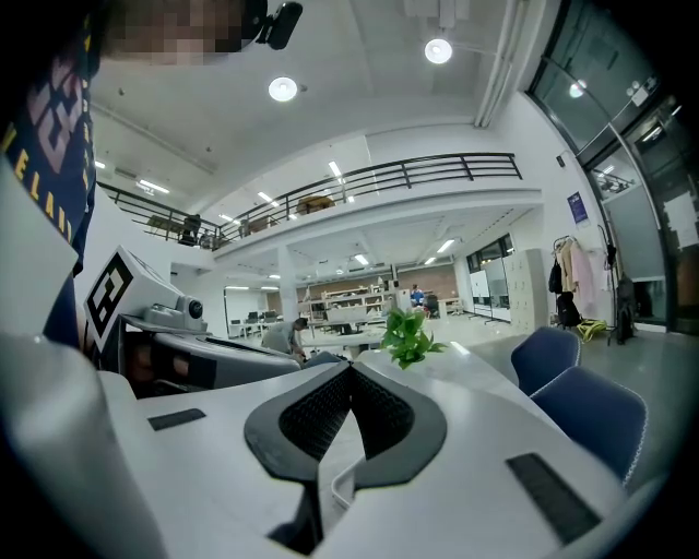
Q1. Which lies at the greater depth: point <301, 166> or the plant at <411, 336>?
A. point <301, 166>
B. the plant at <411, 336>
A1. A. point <301, 166>

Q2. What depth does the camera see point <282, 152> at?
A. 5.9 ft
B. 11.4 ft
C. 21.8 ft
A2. B. 11.4 ft

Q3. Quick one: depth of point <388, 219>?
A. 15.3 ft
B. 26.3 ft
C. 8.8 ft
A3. C. 8.8 ft

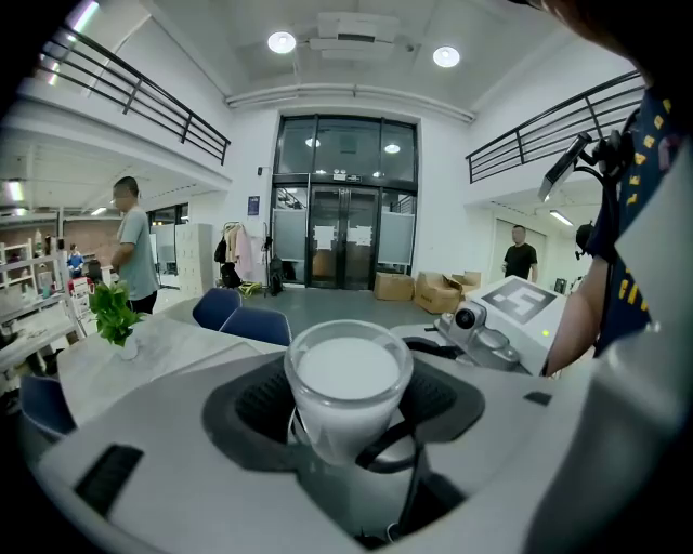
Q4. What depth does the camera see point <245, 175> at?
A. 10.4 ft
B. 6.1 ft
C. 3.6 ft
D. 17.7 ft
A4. A. 10.4 ft

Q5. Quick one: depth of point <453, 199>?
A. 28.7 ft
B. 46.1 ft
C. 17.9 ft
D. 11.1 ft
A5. D. 11.1 ft

